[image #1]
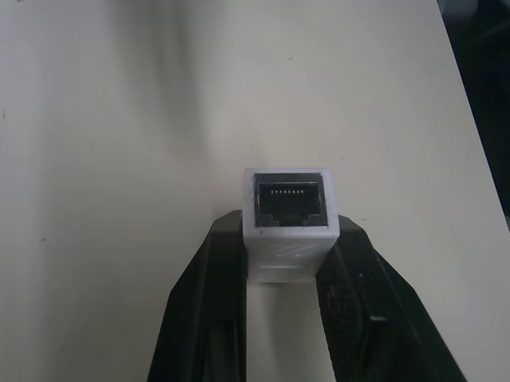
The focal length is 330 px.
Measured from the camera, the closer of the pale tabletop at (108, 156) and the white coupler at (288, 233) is the white coupler.
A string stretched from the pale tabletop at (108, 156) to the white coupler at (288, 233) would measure 6.7 centimetres.
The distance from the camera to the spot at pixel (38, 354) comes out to 8.7 centimetres.
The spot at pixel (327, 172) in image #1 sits 7.7 centimetres from the camera.
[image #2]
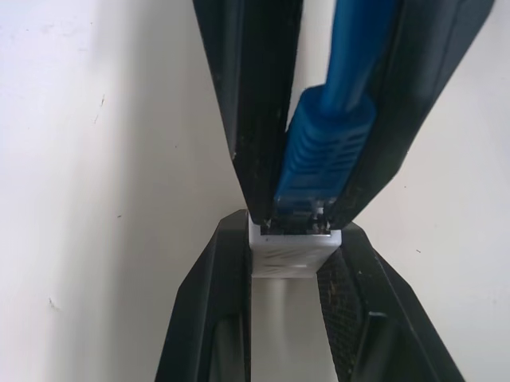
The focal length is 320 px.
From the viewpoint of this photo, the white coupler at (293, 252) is 7.5 centimetres away.
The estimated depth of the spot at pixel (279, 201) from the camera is 6.2 centimetres.
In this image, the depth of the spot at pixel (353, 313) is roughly 6.2 centimetres.
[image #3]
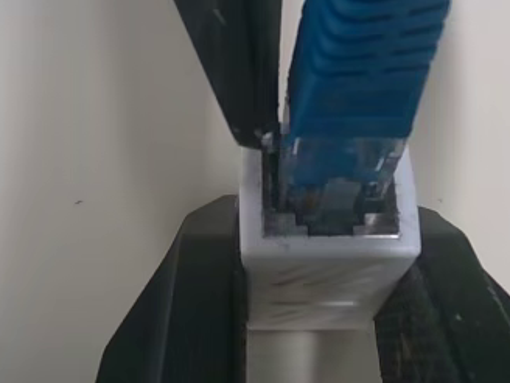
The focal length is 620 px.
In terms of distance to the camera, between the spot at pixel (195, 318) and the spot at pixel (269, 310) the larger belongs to the spot at pixel (269, 310).
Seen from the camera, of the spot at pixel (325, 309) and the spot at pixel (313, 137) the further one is the spot at pixel (325, 309).
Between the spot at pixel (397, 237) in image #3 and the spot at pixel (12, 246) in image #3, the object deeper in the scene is the spot at pixel (12, 246) in image #3.
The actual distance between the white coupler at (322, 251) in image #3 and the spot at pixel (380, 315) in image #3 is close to 2.0 centimetres.
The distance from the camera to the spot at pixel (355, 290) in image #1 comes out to 6.3 centimetres.
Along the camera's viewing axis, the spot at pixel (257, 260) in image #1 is 8.1 centimetres out.
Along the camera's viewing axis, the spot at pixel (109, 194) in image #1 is 10.1 centimetres out.
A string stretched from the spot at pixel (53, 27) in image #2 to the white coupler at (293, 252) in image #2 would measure 13.0 centimetres.
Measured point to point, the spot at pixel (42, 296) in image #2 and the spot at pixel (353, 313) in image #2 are 9.3 centimetres apart.
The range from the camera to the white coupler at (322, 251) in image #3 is 7.2 centimetres.
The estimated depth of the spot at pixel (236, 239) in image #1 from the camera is 7.4 centimetres.
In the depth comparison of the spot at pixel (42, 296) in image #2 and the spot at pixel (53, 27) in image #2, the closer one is the spot at pixel (42, 296) in image #2.
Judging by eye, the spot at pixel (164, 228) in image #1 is 9.9 centimetres from the camera.
